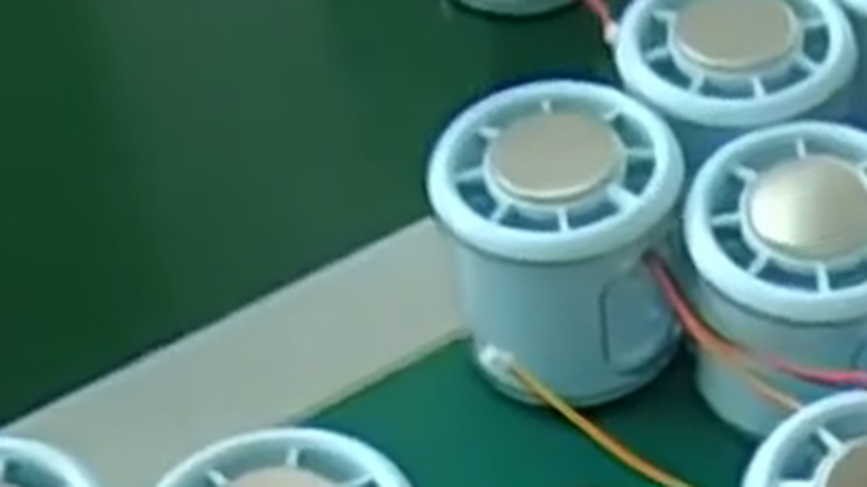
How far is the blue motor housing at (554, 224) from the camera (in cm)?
41.9
